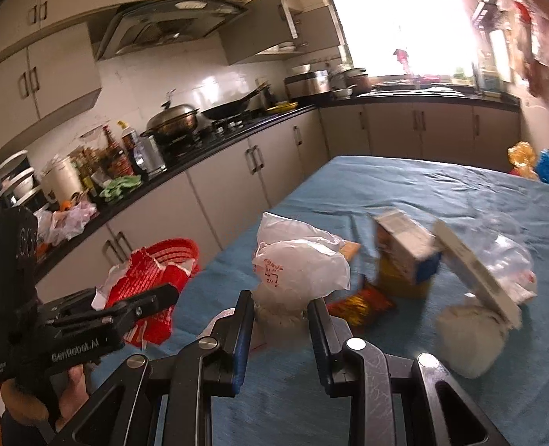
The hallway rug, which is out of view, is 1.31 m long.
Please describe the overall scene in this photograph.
The photograph shows a kitchen with pale cabinets, dark countertops and a bright window at the back. In the foreground, a blue surface is strewn with plastic bags, wrappers and box-like packages. Black gripper fingers hold a crumpled, whitish plastic item, and other black equipment and a hand are visible at the left.
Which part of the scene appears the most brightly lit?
The window at the back.
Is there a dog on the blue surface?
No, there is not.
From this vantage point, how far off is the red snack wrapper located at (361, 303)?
Approximately 18.7 cm.
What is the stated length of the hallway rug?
1.31 m.
